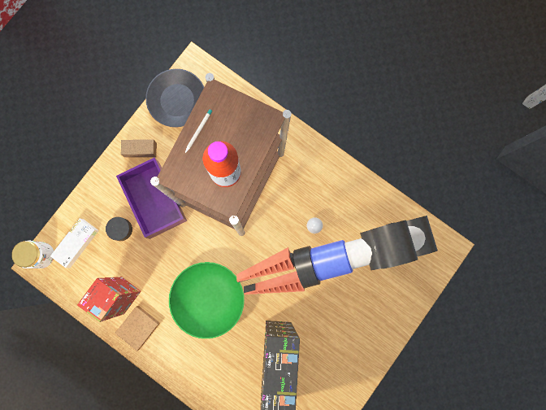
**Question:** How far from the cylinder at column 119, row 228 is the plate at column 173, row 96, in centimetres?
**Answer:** 37 centimetres

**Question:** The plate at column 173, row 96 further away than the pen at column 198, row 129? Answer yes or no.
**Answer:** yes

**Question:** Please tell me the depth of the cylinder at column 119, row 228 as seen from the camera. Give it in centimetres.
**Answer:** 126 centimetres

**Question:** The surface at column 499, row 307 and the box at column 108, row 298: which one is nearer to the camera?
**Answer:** the box at column 108, row 298

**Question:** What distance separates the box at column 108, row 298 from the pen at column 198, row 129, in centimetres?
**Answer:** 41 centimetres

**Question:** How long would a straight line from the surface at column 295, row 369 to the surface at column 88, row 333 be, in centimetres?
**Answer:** 103 centimetres

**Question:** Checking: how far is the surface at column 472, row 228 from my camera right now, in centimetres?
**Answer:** 226 centimetres

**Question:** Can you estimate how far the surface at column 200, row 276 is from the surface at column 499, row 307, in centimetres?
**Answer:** 151 centimetres

